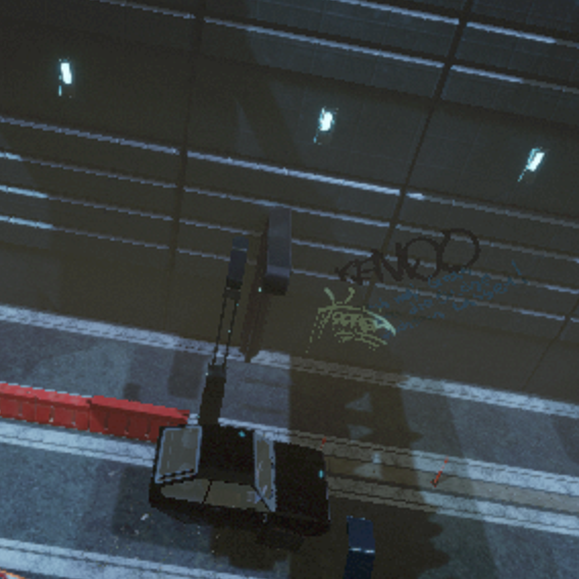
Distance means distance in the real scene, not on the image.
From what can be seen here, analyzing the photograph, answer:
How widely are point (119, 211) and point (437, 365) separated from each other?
11091mm

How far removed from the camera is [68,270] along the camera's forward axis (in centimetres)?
1966

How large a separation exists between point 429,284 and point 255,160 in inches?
244

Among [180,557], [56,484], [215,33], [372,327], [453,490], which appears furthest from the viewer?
[372,327]

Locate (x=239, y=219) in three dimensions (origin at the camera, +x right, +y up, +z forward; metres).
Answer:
(-1.48, 1.83, 18.68)

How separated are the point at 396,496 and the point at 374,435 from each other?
2273mm

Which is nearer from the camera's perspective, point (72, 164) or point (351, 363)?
point (72, 164)

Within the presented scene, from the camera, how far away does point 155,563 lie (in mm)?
13411

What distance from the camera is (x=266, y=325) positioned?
817 inches

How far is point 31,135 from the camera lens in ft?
57.1

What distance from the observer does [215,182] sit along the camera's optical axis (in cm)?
1815

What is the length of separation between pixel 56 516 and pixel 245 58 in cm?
1171

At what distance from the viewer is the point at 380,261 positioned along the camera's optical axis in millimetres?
19792

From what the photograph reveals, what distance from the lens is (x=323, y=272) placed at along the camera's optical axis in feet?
64.7

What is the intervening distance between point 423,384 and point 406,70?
951 centimetres

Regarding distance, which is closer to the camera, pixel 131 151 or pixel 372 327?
pixel 131 151

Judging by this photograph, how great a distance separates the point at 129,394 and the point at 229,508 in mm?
6197

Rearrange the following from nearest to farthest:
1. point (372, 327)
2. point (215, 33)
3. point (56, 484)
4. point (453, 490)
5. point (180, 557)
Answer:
1. point (180, 557)
2. point (56, 484)
3. point (215, 33)
4. point (453, 490)
5. point (372, 327)

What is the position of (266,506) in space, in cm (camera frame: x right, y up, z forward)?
(-51, -454, 1302)

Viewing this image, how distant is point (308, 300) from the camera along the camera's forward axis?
66.6 feet

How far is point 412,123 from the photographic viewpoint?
17.7 meters

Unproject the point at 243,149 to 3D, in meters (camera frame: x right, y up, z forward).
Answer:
(-1.30, 3.53, 17.94)
